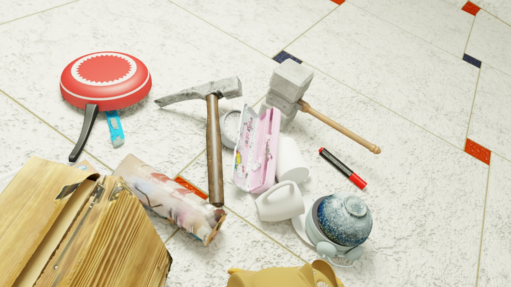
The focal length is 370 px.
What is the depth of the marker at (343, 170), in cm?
92.4
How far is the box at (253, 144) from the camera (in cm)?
81.6
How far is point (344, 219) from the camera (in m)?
0.696
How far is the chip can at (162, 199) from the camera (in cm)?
70.0
